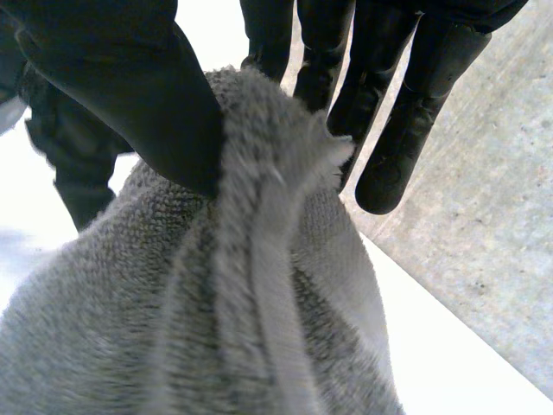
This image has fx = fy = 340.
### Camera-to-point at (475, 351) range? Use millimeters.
563 mm.

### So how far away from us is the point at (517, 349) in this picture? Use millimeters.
581 mm.

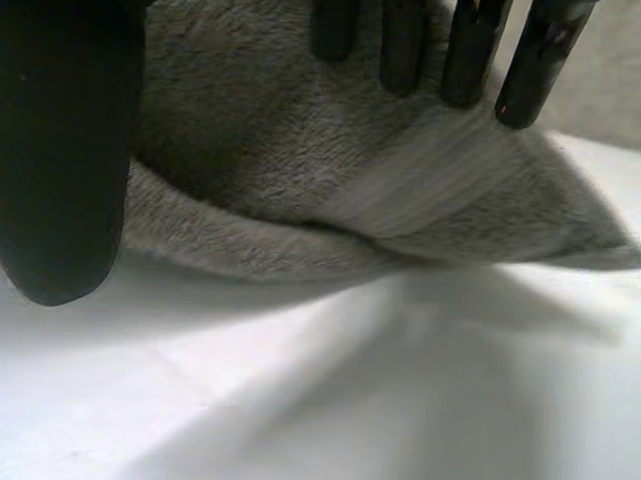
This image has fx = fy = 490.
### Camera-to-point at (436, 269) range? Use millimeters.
241 mm.

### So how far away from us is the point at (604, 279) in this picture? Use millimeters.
264 mm.

